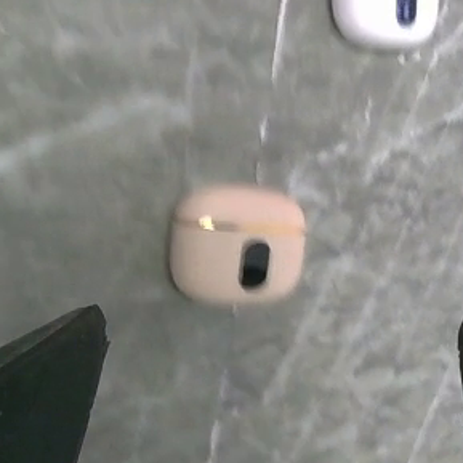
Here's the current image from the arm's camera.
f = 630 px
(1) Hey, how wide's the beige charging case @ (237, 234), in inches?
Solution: 2.0 in
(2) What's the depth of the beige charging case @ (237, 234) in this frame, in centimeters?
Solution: 22.5 cm
